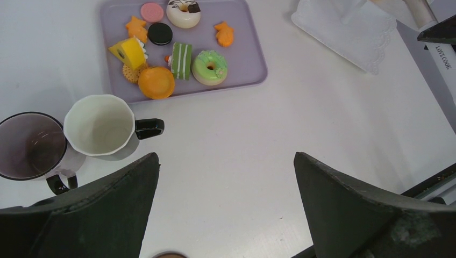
1. Which of the doughnut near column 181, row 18 or the mauve mug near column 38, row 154 would a right-to-left scan of the image pass over second?
the mauve mug
2. If the two objects switched spots, which would shift right in the camera's view, the doughnut or the mauve mug?
the mauve mug
